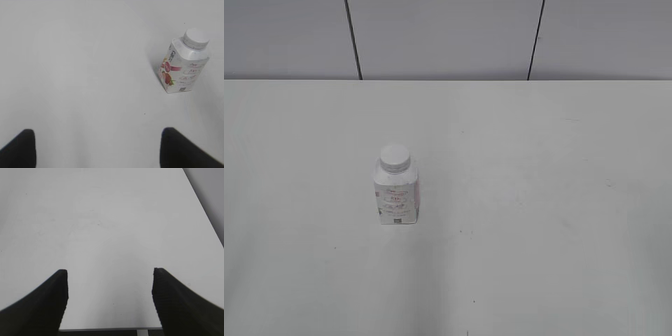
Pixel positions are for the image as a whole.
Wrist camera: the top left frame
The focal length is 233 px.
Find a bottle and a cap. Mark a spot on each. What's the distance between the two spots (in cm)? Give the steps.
Bottle: at (183, 67), depth ≈ 27.5 cm
Cap: at (196, 38), depth ≈ 26.4 cm
Offset in the image plane ≈ 3.3 cm
Depth offset = 27.5 − 26.4 = 1.1 cm
Distance = √(offset in the image plane² + depth offset²) = √(3.3² + 1.1²) = 3.5 cm
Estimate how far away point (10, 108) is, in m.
0.30
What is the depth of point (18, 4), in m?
0.47
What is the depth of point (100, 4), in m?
0.47
